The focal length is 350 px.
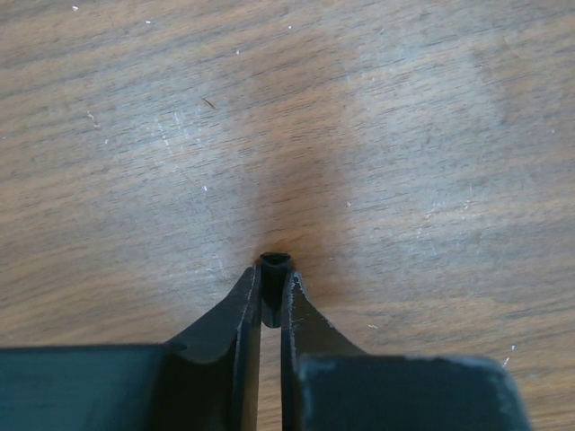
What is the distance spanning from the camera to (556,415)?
6.67 inches

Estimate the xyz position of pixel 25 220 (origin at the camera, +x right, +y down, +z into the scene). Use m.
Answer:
(-0.115, 0.001, 0.148)

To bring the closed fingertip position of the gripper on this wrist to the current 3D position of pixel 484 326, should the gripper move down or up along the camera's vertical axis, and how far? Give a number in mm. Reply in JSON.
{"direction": "down", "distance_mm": 24}

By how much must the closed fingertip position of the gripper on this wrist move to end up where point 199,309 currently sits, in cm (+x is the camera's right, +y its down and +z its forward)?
(-3.5, 1.7, 1.1)

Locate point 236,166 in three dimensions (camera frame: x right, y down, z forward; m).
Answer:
(-0.022, -0.020, 0.137)

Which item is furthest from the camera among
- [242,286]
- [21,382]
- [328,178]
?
[328,178]

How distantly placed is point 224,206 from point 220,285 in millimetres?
37

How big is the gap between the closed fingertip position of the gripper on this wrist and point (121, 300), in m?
0.07

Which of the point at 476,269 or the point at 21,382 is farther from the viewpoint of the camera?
the point at 476,269

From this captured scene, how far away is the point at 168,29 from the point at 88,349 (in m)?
0.12

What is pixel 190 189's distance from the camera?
0.14 meters

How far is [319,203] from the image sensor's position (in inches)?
5.53

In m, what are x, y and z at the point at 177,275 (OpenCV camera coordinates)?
(-0.051, 0.025, 0.154)

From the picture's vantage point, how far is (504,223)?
14.0 cm

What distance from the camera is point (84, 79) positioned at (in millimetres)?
129

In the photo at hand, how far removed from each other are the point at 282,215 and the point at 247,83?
0.170 feet

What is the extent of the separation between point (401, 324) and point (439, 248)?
39 millimetres

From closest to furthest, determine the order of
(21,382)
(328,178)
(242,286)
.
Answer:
(21,382) → (242,286) → (328,178)

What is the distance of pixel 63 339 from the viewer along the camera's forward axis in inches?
6.60

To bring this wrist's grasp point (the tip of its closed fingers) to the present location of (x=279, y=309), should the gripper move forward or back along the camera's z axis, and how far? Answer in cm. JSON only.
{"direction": "back", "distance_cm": 5.1}

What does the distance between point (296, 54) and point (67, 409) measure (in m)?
0.12

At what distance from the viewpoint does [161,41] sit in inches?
4.88

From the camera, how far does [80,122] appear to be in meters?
0.13

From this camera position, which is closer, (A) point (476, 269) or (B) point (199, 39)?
(B) point (199, 39)

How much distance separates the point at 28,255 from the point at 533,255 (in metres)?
0.22

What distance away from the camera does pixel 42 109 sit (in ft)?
0.44

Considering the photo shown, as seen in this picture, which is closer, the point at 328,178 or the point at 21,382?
the point at 21,382
